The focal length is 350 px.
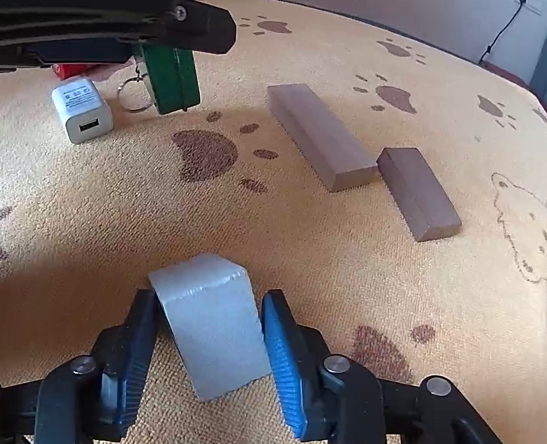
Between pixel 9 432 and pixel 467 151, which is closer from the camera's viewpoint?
pixel 9 432

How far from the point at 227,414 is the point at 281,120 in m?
0.175

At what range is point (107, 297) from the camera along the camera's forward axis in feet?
0.421

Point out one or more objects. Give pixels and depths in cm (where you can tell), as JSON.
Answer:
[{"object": "grey block", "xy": [211, 325], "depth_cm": 10.9}, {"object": "metal key ring", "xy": [135, 97]}]

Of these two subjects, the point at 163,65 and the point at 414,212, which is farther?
the point at 414,212

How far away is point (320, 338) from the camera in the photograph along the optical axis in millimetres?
98

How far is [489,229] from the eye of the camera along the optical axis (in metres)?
0.192

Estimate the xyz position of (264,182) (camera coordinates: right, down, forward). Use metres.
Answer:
(-0.004, -0.021, 0.184)

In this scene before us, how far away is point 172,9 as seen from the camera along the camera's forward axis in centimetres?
6.4

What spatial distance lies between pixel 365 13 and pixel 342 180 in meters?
1.557

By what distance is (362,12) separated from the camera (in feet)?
4.481

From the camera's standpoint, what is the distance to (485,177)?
0.228 m

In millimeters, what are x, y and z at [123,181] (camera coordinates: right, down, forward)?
(-78, -21, 169)

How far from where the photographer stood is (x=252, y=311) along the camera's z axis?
0.114 metres

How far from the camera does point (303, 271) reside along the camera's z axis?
153 mm

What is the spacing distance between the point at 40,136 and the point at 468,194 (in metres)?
0.287

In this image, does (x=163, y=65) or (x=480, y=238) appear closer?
(x=163, y=65)

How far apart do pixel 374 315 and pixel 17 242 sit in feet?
0.554
